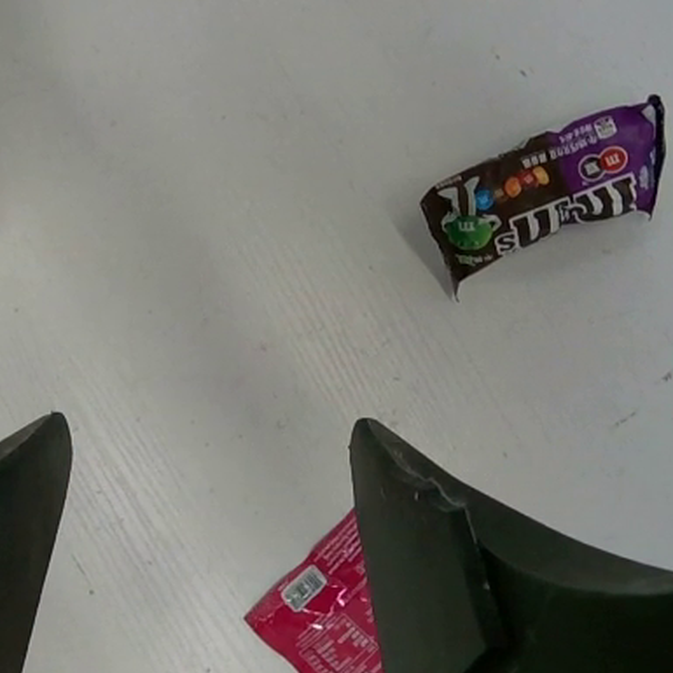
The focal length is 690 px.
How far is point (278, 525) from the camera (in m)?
0.353
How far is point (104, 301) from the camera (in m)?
0.361
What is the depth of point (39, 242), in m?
0.364
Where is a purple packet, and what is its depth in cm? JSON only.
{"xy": [593, 172], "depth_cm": 31.6}
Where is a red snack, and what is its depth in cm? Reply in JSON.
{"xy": [313, 617], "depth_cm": 34.5}
